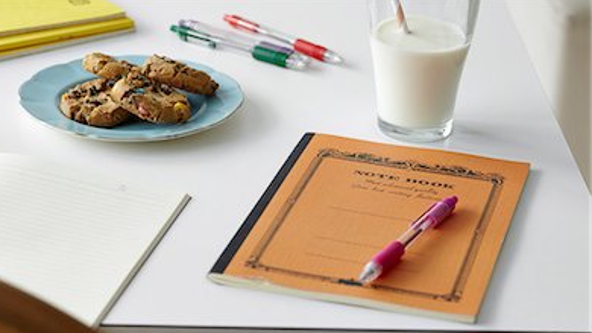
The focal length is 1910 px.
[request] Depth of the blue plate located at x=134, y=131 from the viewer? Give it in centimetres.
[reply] 128.3 cm
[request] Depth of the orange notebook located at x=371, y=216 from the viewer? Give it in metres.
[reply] 1.191 m
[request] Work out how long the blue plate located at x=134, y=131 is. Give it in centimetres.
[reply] 15.0 cm
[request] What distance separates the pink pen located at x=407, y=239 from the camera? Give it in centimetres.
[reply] 115.5 cm
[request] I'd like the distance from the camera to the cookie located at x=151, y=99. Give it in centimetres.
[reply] 128.9 cm
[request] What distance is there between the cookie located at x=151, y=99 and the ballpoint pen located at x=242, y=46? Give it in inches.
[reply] 6.9 in
